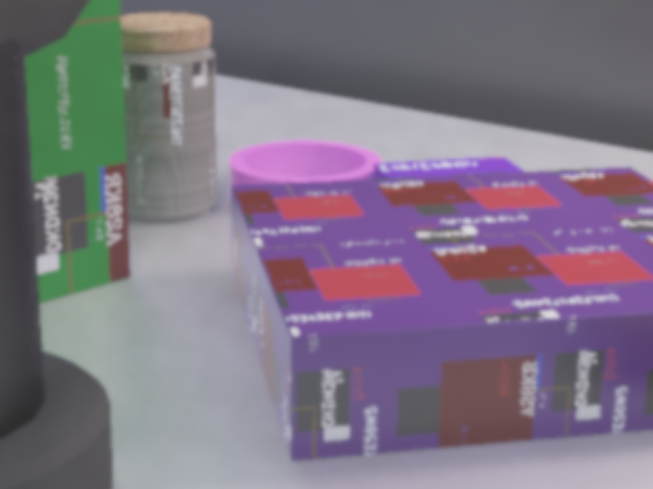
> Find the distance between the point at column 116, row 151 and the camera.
21.9 inches
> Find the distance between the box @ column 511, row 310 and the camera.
16.7 inches
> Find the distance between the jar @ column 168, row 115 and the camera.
25.0 inches
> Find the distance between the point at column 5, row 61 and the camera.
13.0 inches
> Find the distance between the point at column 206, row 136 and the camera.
25.8 inches
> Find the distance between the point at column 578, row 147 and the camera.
32.8 inches
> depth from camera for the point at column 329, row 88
42.2 inches
